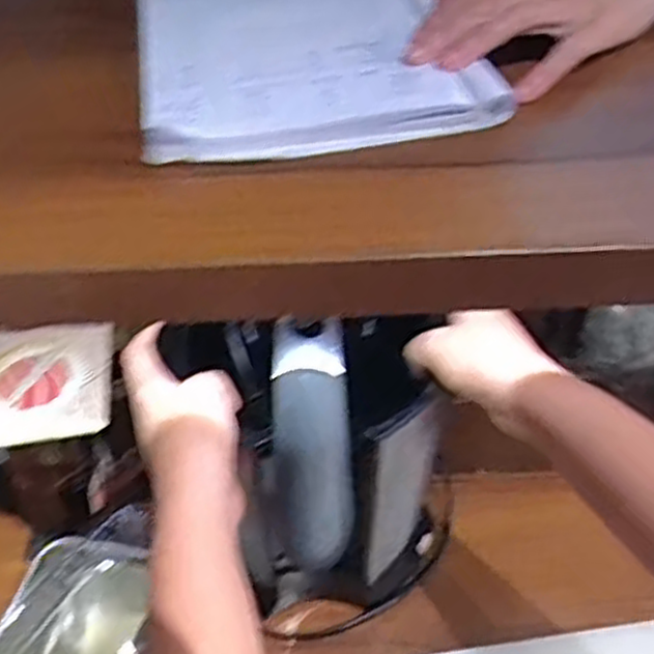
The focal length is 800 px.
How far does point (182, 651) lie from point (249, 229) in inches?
7.18

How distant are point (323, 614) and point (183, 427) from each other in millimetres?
230

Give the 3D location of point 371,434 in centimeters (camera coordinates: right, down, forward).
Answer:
(2.4, 5.7, 43.1)

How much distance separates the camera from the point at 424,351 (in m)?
0.45

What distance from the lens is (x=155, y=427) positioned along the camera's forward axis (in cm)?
41.8

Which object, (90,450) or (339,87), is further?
(90,450)

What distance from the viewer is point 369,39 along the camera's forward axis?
1.571 ft

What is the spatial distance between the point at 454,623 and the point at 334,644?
0.283 feet

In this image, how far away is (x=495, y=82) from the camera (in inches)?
16.85

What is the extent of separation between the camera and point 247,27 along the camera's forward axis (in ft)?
1.65

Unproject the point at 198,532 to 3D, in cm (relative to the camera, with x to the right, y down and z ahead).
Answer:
(-6.0, 9.5, 37.8)

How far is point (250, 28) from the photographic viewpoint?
50.4cm

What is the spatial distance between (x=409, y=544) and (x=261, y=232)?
323 millimetres

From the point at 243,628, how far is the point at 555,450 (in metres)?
0.17

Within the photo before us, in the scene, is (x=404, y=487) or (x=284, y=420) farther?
(x=404, y=487)

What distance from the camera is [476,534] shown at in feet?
2.12

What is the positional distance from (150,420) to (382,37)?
10.27 inches

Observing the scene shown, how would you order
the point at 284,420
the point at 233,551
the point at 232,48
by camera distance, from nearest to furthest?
the point at 233,551, the point at 284,420, the point at 232,48

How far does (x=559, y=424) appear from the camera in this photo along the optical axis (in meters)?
0.40

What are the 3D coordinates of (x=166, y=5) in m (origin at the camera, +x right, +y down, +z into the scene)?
(-0.105, -0.210, 0.515)

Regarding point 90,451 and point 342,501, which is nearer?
point 342,501

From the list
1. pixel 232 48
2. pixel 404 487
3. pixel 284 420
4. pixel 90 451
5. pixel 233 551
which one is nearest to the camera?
pixel 233 551

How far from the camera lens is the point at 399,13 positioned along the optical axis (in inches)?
19.72
